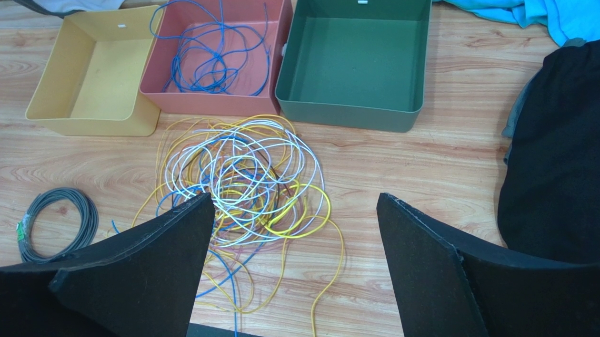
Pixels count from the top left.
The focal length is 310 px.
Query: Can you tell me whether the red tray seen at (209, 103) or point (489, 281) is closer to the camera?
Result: Point (489, 281)
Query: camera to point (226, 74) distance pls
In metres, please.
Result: Around 0.487 m
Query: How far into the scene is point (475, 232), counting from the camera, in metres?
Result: Around 0.360 m
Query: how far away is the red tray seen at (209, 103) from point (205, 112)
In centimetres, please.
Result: Around 3.2 cm
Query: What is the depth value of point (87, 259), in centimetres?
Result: Around 7.1 cm
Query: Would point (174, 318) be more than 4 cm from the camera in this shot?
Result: Yes
